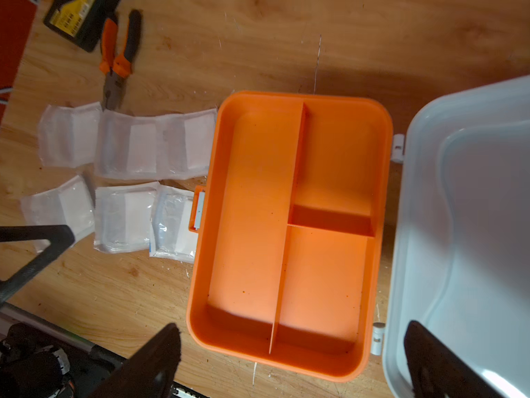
(1) find the forward offset of the gauze from the fingertips along the gripper's pointing direction
(Unit: m) A rough figure will do.
Solution: ~0.25 metres
(2) Should you shift left or right to be lined up with the gauze?
Solution: left
